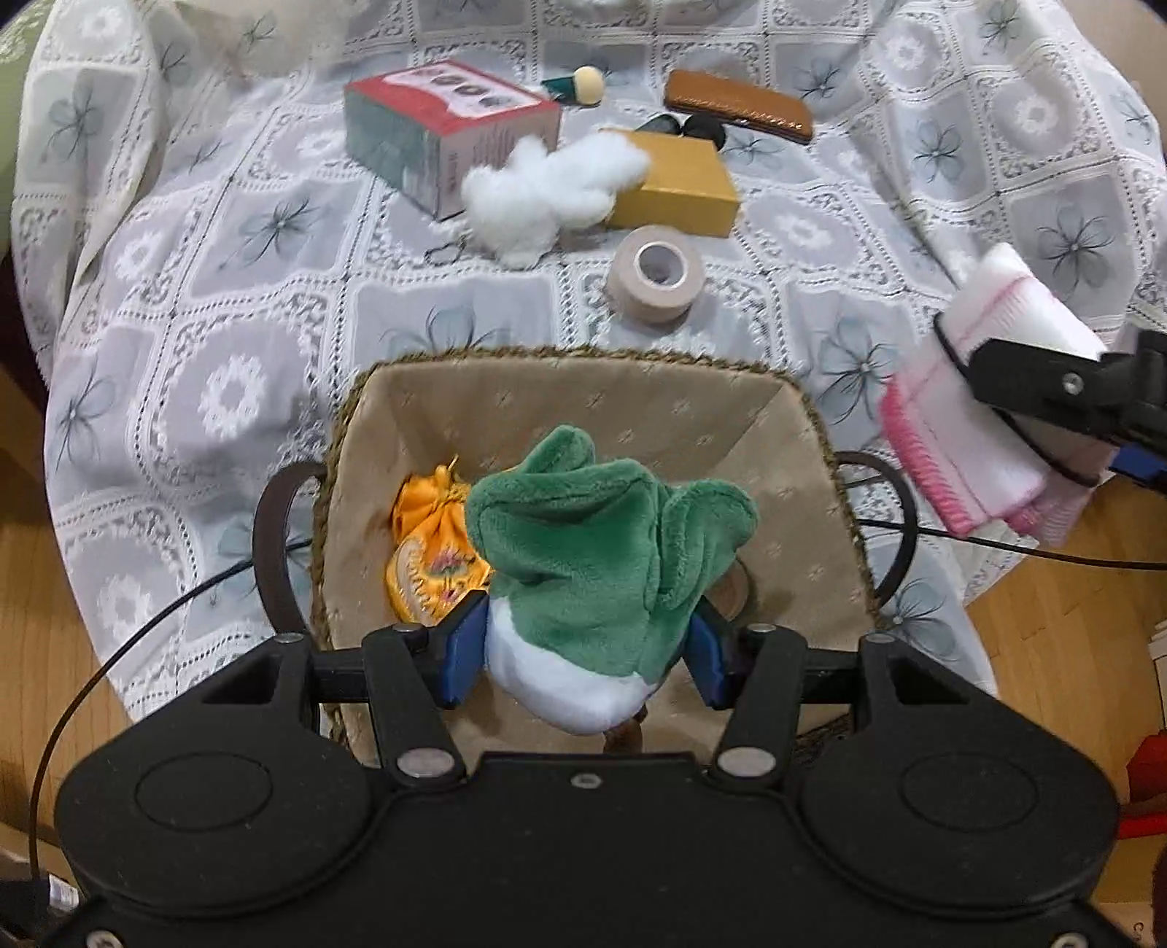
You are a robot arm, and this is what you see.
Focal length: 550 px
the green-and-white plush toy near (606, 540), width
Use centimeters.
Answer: Roughly 5.5 cm
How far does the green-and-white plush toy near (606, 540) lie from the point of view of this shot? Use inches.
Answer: Roughly 4.4 in
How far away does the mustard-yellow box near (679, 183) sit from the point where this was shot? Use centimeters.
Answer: Roughly 29.4 cm
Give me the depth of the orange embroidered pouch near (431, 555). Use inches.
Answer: Roughly 8.6 in
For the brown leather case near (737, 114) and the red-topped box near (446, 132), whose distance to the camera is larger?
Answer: The brown leather case
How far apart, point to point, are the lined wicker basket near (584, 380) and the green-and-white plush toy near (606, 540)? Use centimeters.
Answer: Roughly 15.4 cm
